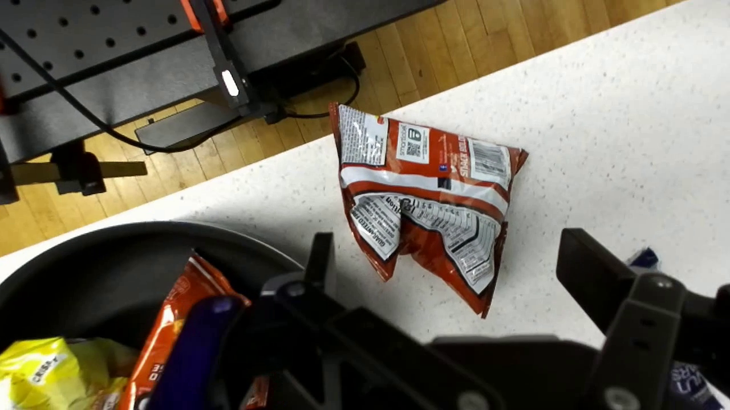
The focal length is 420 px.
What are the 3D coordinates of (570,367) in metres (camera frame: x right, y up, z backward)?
(0.041, -0.034, -0.085)

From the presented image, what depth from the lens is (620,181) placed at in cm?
34.3

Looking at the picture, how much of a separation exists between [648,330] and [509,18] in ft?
4.109

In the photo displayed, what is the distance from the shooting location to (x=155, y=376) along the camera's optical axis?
11.25 inches

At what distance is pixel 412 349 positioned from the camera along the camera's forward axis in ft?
0.269

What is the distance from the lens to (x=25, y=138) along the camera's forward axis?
0.341m

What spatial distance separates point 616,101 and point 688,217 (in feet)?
0.391

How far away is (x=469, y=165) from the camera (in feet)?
0.959

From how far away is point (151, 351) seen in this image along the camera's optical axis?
288 millimetres

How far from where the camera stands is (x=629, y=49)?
32.8 cm

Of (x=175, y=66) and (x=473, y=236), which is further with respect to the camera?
(x=175, y=66)

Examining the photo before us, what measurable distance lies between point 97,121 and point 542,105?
1.181ft

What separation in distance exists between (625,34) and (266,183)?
11.94 inches

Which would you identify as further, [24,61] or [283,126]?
[283,126]

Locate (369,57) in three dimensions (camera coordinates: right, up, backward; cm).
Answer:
(0.1, 39.5, -115.1)

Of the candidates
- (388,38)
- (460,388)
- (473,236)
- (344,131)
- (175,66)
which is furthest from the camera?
(388,38)

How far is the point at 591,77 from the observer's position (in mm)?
329

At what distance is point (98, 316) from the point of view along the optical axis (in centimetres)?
32.2

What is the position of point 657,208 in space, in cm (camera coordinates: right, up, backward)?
(24.2, -0.7, -34.9)

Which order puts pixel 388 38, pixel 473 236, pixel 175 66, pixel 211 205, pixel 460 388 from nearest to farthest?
pixel 460 388 → pixel 473 236 → pixel 211 205 → pixel 175 66 → pixel 388 38

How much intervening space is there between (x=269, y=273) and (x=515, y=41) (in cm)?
110.5

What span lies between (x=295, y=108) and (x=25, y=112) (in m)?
0.828

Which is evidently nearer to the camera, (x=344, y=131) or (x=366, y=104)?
(x=344, y=131)
